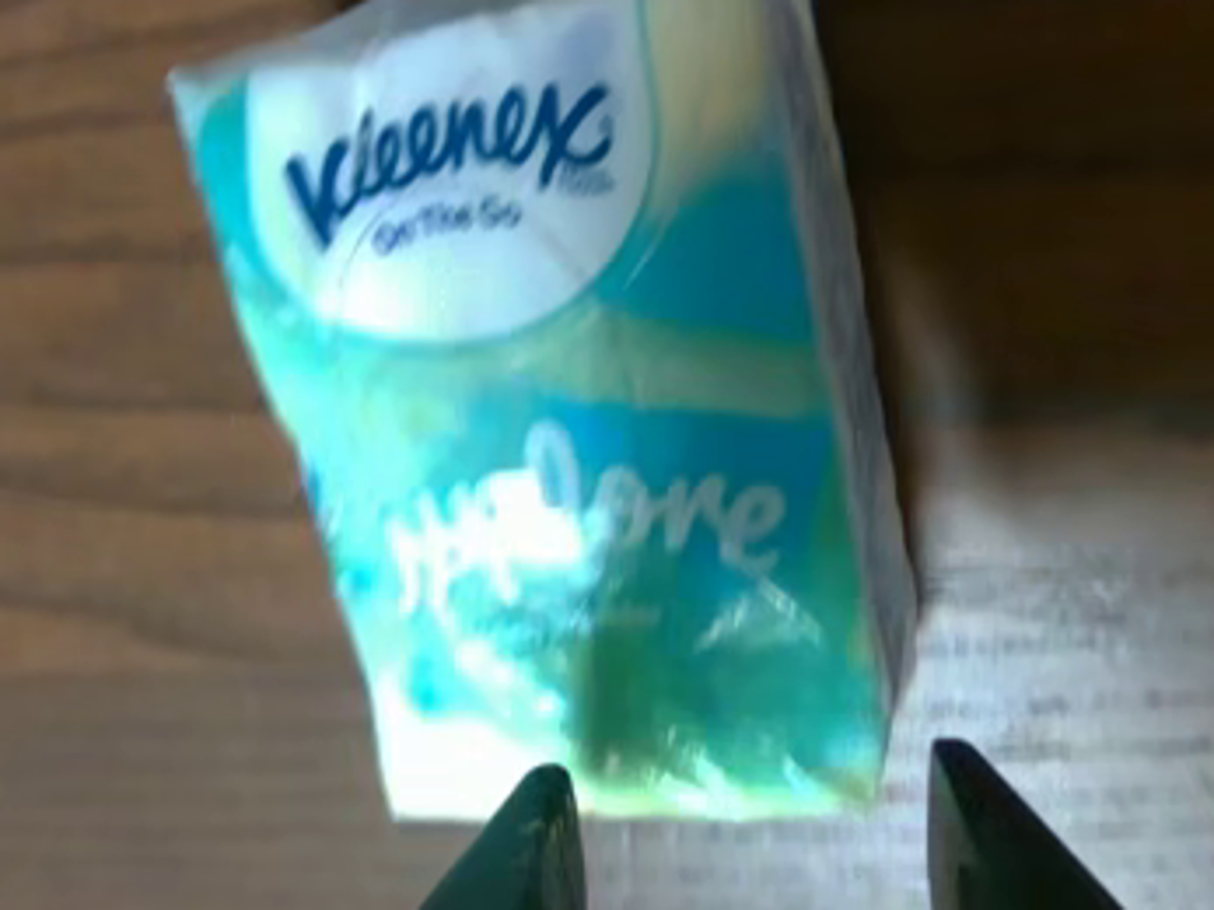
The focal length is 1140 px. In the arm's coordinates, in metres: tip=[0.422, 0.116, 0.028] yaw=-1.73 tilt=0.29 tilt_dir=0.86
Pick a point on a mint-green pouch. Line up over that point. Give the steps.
Mint-green pouch: pixel (519, 166)
Spot straight below the gripper: (739, 816)
Error right in the image ≈ -0.017 m
Error up in the image ≈ 0.056 m
Image right, in the arm's axes = (cos(yaw), sin(yaw)) = (cos(-1.73), sin(-1.73)) = (-0.159, -0.987)
Image up, in the arm's axes = (-sin(yaw), cos(yaw)) = (0.987, -0.159)
Move = error right * image right + error up * image up = -0.017 * (-0.159, -0.987) + 0.056 * (0.987, -0.159) = (0.058, 0.008) m
New position = tip + move = (0.422, 0.116) + (0.058, 0.008) = (0.480, 0.124) m
Length of the move = sqrt(0.058^2 + 0.008^2) = 0.059 m
Lined up already (within 0.02 m)? 0.059 >= 0.02, so no
